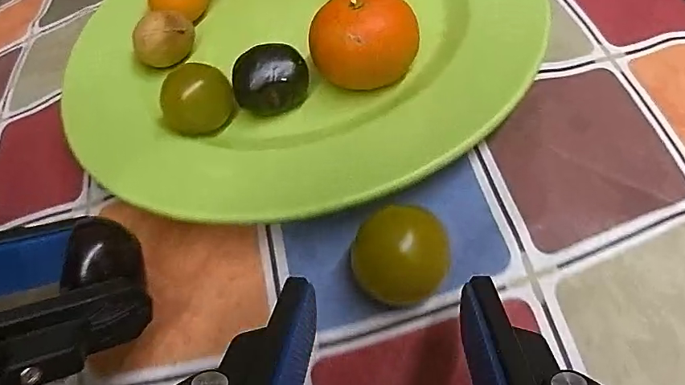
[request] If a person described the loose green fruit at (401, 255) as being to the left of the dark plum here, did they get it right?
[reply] no
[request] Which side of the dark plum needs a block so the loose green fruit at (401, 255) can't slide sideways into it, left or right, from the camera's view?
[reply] right
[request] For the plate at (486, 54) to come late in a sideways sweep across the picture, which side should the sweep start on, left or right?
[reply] left
